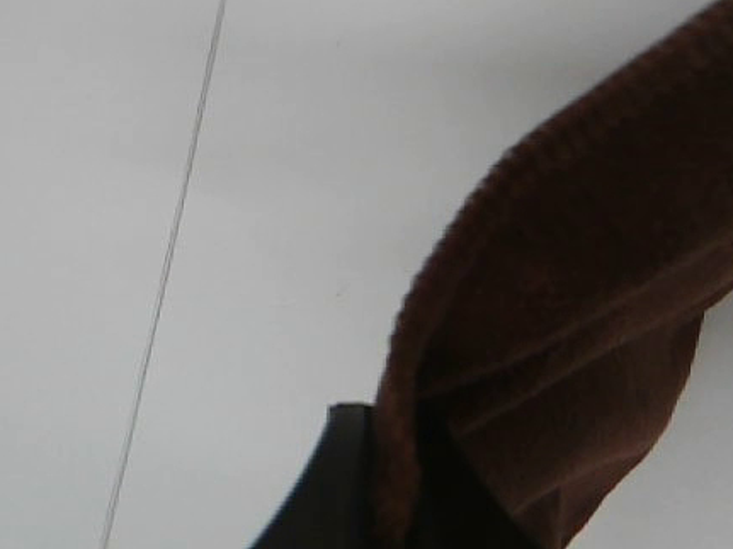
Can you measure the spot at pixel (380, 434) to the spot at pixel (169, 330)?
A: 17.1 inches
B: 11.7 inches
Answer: A
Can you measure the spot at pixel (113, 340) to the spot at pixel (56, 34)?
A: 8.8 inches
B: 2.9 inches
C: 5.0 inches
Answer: A
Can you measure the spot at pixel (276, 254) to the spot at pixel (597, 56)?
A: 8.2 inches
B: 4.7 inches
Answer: A
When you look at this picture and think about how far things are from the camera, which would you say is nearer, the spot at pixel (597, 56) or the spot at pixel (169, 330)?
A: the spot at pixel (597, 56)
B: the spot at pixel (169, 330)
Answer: A
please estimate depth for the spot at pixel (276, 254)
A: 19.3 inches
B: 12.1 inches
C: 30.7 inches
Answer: A
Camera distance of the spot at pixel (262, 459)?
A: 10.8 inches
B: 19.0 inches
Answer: B
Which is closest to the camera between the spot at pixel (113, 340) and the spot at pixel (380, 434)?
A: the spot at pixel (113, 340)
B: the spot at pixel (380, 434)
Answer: B
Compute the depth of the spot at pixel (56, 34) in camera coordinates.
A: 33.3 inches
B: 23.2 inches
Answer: B
